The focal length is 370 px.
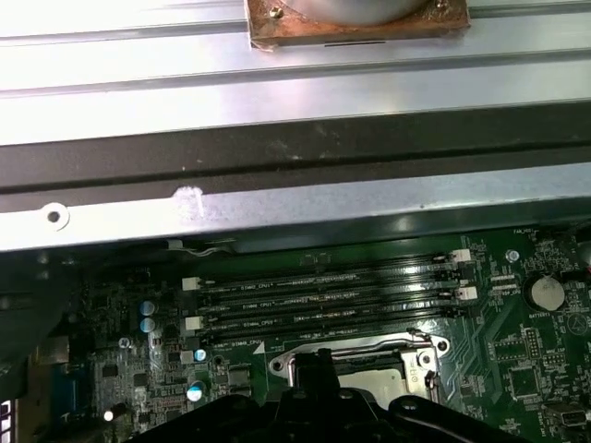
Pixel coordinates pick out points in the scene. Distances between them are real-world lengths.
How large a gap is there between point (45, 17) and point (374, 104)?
0.757 ft

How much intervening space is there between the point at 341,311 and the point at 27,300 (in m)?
0.15

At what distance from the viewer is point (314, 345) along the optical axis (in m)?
0.20

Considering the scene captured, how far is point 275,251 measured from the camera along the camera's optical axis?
21.2 centimetres

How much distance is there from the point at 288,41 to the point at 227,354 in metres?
0.21

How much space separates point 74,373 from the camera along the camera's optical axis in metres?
0.19

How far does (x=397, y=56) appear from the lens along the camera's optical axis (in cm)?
25.9

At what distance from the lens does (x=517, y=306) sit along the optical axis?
0.21m

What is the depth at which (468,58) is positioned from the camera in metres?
0.26

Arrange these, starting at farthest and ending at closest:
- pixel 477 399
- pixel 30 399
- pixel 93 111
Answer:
1. pixel 93 111
2. pixel 477 399
3. pixel 30 399

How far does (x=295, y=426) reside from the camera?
0.09m

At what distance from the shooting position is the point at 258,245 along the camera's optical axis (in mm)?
205

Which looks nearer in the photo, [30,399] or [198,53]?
[30,399]

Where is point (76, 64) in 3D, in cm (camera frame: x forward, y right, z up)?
(24.4, -14.6, 10.9)

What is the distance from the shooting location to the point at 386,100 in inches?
9.97

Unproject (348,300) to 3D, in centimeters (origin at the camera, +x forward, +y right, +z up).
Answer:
(20.8, 3.1, -4.3)

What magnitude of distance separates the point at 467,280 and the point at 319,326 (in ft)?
0.28

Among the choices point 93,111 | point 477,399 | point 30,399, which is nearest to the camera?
point 30,399

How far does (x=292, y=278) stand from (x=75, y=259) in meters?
0.11

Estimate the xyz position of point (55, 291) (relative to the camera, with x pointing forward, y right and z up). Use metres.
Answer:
(0.150, -0.098, -0.027)

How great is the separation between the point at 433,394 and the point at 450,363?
21 millimetres

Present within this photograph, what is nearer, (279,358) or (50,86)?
(279,358)

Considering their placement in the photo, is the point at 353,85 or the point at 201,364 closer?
the point at 201,364
